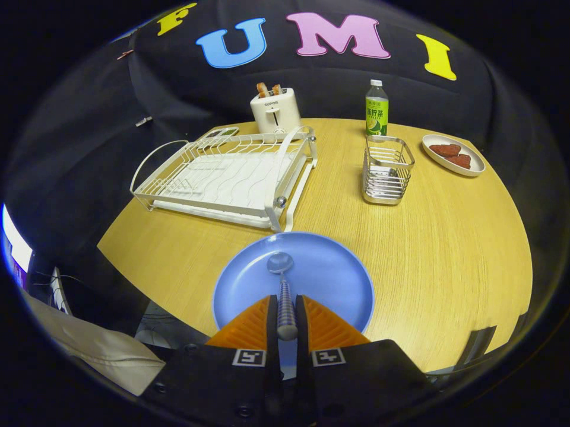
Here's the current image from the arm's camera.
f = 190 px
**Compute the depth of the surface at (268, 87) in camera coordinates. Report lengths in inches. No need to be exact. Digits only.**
25

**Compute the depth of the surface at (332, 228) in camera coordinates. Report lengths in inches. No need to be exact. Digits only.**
12

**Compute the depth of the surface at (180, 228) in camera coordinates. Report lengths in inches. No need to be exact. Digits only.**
15

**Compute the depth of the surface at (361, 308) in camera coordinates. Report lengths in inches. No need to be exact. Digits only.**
7

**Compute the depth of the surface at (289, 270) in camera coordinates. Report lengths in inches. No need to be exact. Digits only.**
10

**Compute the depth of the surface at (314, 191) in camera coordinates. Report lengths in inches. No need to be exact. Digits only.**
15

